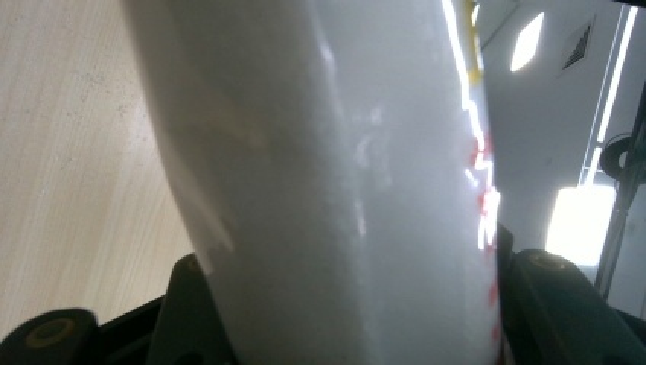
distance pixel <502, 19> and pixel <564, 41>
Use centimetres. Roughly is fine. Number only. 41
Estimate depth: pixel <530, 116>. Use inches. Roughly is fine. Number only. 45
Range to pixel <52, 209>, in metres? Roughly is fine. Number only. 0.18
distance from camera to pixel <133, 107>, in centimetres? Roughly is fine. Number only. 22
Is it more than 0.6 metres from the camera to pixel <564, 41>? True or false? True.
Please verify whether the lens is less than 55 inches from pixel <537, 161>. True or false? True.
